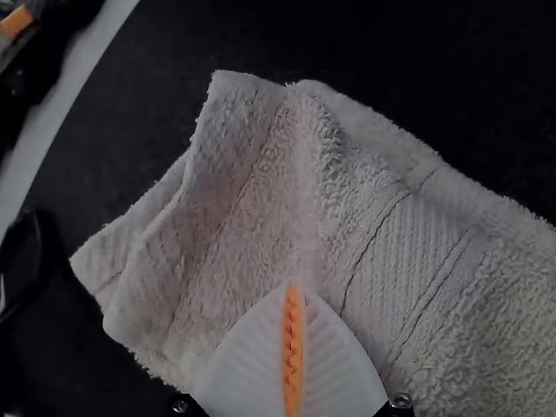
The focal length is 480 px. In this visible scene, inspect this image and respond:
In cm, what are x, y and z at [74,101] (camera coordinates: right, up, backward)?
(-20.8, 11.5, -42.0)

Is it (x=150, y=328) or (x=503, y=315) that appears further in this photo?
(x=150, y=328)

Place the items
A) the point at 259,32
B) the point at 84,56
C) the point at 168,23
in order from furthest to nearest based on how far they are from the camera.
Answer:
the point at 84,56 > the point at 168,23 > the point at 259,32

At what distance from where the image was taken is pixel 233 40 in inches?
9.90

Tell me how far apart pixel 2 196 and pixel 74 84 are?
0.262 m

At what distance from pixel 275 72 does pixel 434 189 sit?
0.369 ft

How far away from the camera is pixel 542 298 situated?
10.6 cm

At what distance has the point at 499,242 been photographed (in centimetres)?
11.8

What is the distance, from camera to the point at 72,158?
0.372 meters

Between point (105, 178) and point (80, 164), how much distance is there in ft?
0.205

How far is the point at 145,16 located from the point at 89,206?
172 millimetres

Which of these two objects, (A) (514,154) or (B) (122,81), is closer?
(A) (514,154)

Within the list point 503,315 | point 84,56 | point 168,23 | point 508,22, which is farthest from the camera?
point 84,56

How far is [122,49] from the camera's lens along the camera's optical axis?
37.1 cm

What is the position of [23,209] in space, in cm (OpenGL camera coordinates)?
(-28.5, 0.8, -45.0)

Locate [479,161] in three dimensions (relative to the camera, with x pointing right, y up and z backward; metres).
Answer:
(0.061, 0.018, -0.138)

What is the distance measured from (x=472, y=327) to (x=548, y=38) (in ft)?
0.328

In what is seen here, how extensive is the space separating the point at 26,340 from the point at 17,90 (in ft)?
1.268

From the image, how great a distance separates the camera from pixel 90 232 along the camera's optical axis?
30.5cm

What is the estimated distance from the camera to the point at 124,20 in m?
0.398

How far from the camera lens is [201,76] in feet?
0.858

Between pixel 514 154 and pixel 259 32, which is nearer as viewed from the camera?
pixel 514 154

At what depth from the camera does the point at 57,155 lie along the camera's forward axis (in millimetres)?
406
